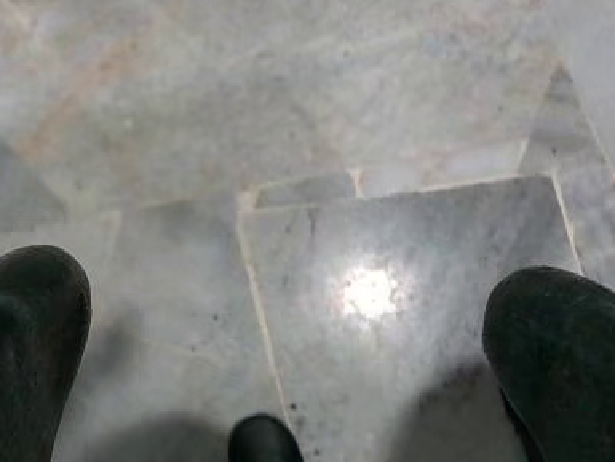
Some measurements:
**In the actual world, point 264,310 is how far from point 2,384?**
I'd say 57.2 centimeters.

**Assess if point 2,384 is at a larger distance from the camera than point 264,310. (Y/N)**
N

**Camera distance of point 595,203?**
Looks like 68.3 centimeters.

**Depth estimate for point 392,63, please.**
It's 67.8 centimeters away.

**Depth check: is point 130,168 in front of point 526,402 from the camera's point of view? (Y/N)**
N

